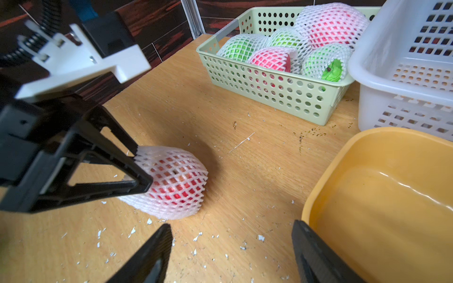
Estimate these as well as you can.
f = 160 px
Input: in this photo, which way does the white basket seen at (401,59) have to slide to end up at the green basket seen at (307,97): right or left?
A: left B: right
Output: A
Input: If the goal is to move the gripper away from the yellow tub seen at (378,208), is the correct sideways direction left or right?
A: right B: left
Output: B
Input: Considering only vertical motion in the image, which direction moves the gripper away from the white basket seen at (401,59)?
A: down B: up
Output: A
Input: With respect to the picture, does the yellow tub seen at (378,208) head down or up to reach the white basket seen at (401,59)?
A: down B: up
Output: B
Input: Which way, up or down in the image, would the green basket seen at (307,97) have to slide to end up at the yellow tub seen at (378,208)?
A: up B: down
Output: B
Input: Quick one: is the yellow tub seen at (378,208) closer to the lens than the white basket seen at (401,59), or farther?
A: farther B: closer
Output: B
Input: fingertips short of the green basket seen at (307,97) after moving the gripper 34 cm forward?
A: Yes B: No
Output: B
